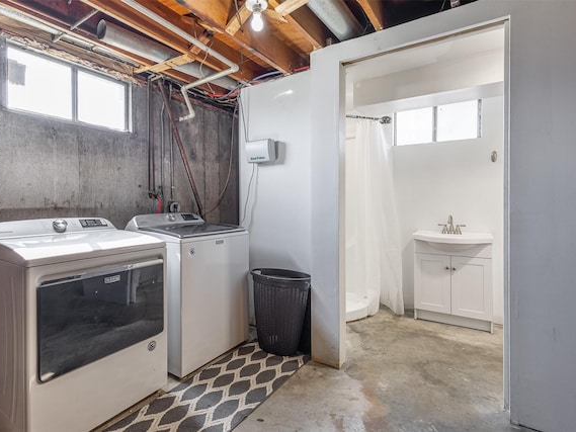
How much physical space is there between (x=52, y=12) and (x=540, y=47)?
2.79 m

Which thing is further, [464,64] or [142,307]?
[464,64]

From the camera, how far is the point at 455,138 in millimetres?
3354

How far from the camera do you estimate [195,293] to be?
212 centimetres

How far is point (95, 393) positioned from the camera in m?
1.58

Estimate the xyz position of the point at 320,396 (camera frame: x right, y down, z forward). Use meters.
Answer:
(0.20, 1.13, 1.90)

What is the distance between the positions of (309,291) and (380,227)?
1.44 metres

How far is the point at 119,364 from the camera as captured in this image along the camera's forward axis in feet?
5.53

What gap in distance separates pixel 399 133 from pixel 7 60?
3585mm

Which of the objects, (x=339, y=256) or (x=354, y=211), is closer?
(x=339, y=256)

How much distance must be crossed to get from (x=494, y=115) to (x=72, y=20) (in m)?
3.68

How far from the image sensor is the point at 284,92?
269 cm

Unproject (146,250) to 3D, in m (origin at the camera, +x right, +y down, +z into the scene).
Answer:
(-0.87, 0.21, 1.81)

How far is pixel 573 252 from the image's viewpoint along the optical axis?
1.56 meters

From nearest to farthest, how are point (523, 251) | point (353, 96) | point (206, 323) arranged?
point (523, 251) < point (206, 323) < point (353, 96)

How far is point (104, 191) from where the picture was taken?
2.35 m

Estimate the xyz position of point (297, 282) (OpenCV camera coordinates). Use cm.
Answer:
(7, 51, 231)

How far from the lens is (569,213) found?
1561 mm

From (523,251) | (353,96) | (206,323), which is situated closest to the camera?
(523,251)

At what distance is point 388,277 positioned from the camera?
11.3 feet

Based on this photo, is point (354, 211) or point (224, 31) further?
point (354, 211)

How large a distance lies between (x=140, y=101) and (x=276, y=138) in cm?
124

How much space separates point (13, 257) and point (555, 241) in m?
2.64
